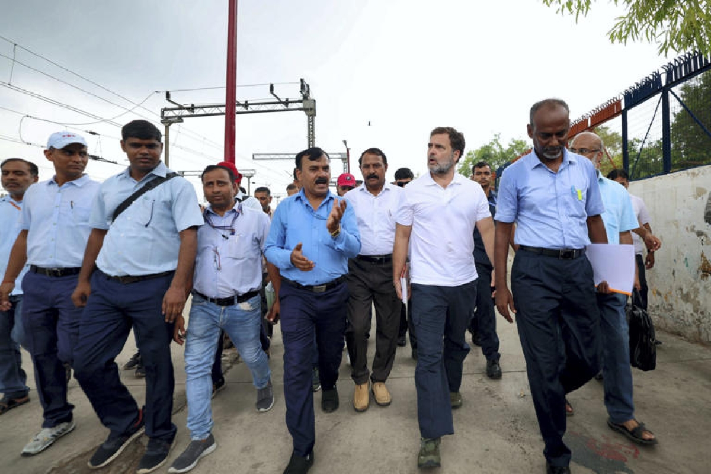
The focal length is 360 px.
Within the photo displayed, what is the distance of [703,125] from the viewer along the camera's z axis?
4070mm

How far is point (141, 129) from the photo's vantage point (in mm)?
2498

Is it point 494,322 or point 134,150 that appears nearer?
point 134,150

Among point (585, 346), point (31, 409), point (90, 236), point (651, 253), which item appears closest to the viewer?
point (585, 346)

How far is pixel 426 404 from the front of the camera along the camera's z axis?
2.33 m

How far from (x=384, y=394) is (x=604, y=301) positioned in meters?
1.89

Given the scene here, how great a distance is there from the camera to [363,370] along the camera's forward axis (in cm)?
314

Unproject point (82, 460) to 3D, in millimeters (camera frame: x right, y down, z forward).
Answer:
(-1901, 1554, 2479)

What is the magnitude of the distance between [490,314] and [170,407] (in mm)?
2985

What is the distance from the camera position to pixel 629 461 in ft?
7.18

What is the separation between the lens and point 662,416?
2680 millimetres

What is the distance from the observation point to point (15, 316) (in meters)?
3.25

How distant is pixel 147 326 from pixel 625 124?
21.8 feet

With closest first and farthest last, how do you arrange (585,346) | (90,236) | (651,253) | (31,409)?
(585,346), (90,236), (31,409), (651,253)

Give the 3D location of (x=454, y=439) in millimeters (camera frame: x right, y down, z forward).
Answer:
(695, 1426, 2508)

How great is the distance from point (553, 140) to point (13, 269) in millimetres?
4379

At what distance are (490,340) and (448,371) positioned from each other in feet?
3.05

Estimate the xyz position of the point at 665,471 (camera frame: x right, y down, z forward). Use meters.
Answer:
(1.81, 1.37, 2.08)

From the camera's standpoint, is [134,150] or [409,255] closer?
[134,150]

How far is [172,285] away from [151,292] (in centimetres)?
16

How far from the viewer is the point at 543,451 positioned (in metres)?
2.17

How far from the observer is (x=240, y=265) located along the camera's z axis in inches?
110

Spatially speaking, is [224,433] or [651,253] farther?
[651,253]
